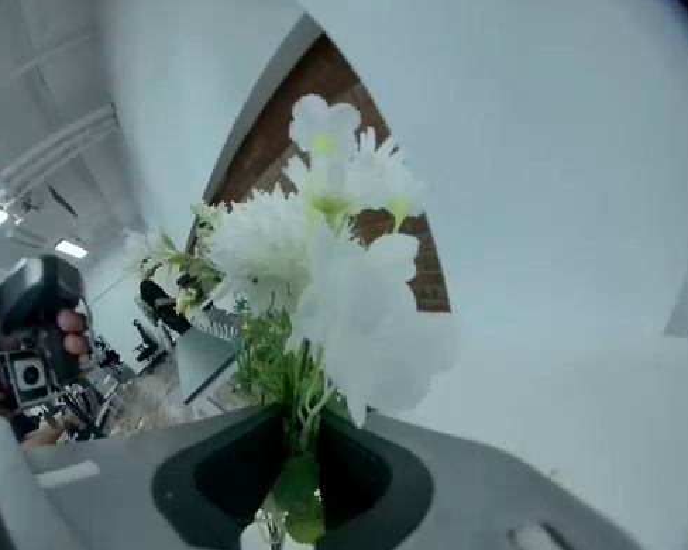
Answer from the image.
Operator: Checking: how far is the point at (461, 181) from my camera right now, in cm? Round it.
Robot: It's roughly 29 centimeters from the lens.
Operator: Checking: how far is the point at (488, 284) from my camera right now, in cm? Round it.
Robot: It's roughly 35 centimeters from the lens.
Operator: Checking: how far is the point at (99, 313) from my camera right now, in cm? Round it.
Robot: It's roughly 251 centimeters from the lens.
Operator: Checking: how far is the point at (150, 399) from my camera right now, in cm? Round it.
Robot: It's roughly 203 centimeters from the lens.
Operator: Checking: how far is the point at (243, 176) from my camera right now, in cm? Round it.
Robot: It's roughly 87 centimeters from the lens.
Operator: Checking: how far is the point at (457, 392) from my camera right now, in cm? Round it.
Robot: It's roughly 33 centimeters from the lens.
